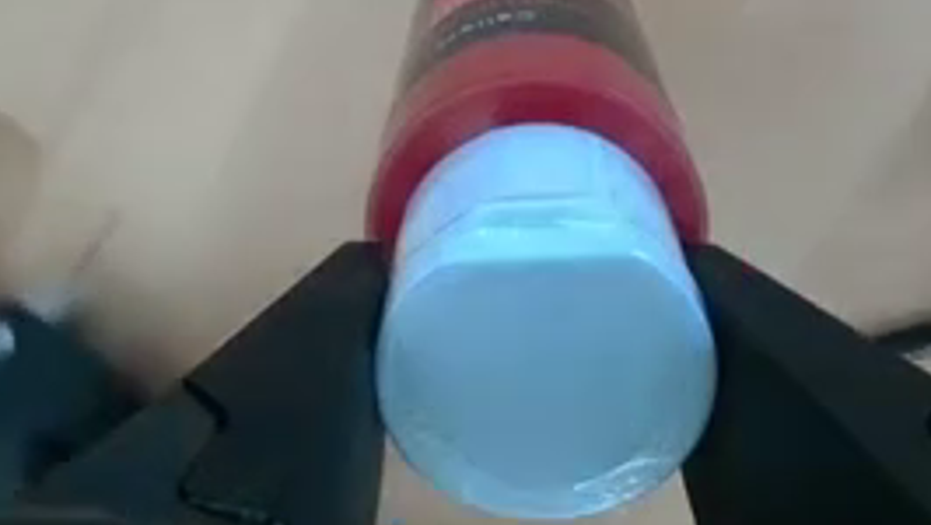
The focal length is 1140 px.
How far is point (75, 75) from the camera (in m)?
0.318
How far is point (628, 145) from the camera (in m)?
0.107
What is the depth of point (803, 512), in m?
0.074
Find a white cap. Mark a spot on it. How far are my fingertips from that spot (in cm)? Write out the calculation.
Where the fingertips would meet: at (521, 293), depth ~ 11.0 cm
White cap: at (540, 348), depth ~ 8.7 cm
Forward = object depth - fingertip depth = 8.7 - 11.0 = -2.3 cm
Right of the fingertips ~ -0.1 cm
Down from the fingertips ~ 0.0 cm
Distance = sqrt(forward**2 + right**2 + down**2) = sqrt((-2.3)**2 + (-0.1)**2 + 0.0**2) = 2.3 cm
